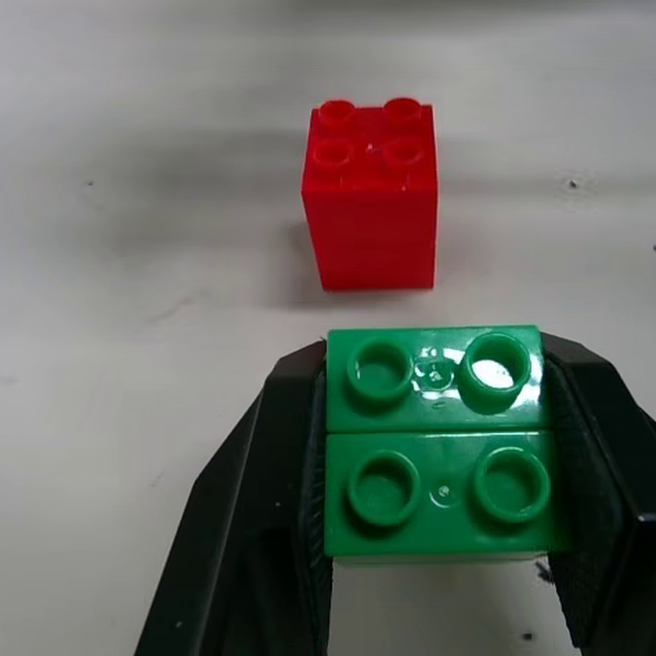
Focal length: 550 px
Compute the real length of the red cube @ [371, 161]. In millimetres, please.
Approximately 45 millimetres

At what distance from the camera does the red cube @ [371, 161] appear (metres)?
Approximately 0.124 metres

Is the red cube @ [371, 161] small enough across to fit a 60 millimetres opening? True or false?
True

